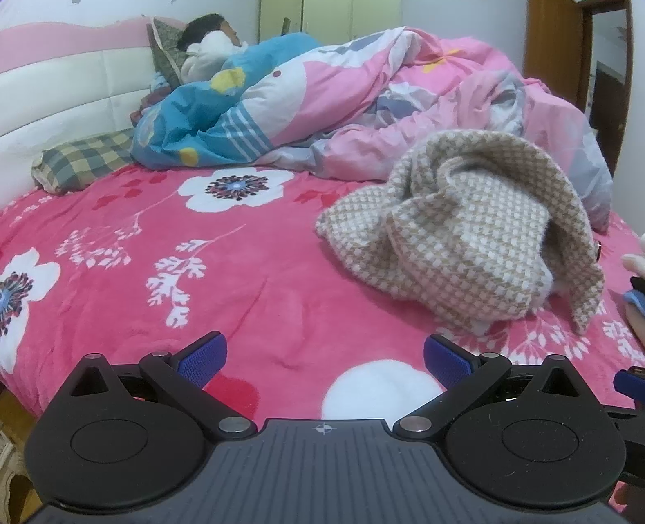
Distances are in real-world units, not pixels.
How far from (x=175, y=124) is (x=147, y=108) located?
0.345m

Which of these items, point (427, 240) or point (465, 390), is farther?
point (427, 240)

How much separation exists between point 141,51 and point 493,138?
4.098ft

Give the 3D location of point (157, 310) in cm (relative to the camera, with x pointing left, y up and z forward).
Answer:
(16.9, -4.9, 27.8)

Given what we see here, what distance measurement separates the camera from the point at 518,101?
56.5 cm

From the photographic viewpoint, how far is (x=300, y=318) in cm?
29.1

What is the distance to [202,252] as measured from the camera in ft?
1.236

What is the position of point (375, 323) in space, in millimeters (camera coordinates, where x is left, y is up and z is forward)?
(-51, -60, 292)

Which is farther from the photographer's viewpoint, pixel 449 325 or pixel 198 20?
pixel 198 20

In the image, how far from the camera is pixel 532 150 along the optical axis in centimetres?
26.4

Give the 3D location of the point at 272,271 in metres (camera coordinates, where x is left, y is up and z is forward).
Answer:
(0.058, -0.011, 0.354)

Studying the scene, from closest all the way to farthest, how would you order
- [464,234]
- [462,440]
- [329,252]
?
[462,440] → [464,234] → [329,252]

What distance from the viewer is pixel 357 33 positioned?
1618mm

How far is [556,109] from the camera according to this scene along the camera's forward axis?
1.616 feet

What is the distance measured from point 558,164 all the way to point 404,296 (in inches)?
22.63

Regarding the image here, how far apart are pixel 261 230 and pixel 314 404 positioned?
281mm

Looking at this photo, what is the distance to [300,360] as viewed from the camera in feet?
0.814

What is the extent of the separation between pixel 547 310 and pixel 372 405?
0.265 meters

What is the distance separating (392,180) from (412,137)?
0.368 m

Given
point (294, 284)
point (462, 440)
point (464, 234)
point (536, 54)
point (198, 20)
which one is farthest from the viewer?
point (536, 54)

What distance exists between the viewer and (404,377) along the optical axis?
0.236 metres

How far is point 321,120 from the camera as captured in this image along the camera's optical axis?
2.119 ft

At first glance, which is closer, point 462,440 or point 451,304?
point 462,440
